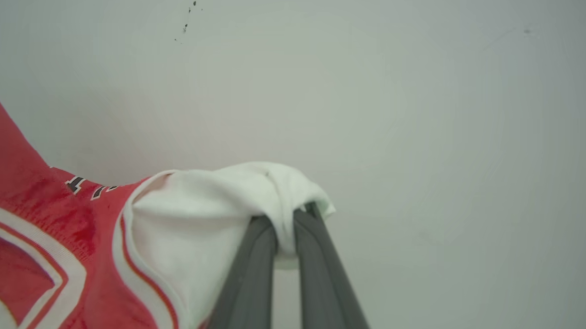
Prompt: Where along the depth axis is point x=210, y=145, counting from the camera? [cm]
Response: 29.6cm

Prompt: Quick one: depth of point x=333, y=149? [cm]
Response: 29.2cm

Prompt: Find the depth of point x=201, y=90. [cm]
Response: 28.7cm

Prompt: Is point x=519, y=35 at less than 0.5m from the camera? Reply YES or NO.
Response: YES

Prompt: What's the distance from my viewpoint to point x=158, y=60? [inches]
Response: 11.2in

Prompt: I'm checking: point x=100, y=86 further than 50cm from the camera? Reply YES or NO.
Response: NO

